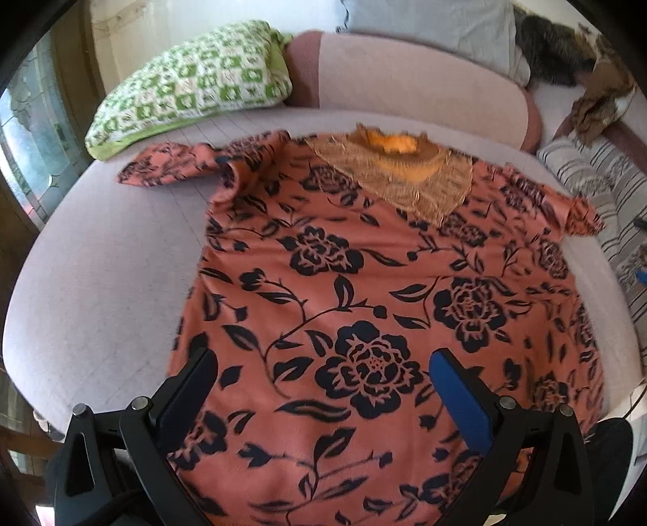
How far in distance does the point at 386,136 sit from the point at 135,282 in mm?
424

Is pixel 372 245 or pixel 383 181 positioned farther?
pixel 383 181

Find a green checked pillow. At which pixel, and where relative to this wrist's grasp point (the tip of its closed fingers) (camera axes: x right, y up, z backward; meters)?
(194, 85), offset (-0.266, 0.431, -0.220)

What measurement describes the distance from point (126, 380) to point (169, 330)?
0.07 metres

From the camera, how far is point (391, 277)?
208 mm

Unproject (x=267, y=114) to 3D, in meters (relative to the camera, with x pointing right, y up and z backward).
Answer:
(-0.125, 0.362, -0.463)

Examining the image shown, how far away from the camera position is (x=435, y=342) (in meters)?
0.17

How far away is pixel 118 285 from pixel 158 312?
0.08m

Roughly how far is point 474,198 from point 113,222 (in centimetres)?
53.7

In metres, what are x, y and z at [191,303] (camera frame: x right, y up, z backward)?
(-0.111, -0.023, -0.188)

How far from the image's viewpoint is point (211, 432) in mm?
135

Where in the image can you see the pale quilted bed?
(101, 283)

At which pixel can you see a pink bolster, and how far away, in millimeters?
(404, 85), 443 millimeters

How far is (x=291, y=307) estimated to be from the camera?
19.2 centimetres

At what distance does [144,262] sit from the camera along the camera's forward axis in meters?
0.23

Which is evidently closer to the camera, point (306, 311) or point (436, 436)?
point (436, 436)

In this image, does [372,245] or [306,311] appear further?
[372,245]

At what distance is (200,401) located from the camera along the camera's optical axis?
8.6cm

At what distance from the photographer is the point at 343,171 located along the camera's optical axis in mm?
307

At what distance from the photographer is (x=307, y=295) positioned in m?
0.20
